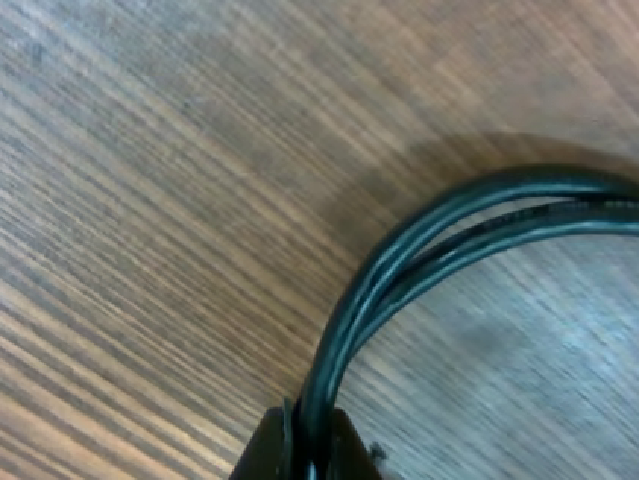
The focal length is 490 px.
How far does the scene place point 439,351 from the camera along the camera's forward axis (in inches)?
3.83

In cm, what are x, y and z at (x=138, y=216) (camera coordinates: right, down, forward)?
(-3.2, -0.4, 8.7)

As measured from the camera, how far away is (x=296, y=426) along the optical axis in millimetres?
90

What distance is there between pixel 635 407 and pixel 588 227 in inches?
1.82

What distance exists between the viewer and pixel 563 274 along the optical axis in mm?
93

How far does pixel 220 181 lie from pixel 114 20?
3.0cm

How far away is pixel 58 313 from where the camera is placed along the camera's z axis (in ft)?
0.30

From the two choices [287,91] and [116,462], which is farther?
[116,462]

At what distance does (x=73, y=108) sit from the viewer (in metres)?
0.08

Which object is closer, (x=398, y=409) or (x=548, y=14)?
(x=548, y=14)

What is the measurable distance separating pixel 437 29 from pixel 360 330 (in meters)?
0.05

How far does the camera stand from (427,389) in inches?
3.94

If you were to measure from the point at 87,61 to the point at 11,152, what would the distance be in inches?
0.83

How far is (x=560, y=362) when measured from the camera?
0.10 metres

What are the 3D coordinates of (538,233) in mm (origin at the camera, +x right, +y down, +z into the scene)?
(37, -1, 85)

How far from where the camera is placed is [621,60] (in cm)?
8.1

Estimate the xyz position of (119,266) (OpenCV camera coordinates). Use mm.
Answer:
(-37, 5, 90)

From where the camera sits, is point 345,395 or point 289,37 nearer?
point 289,37

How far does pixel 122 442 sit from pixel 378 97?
0.09m

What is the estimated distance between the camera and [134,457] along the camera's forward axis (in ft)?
0.34

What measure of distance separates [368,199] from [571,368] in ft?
0.18
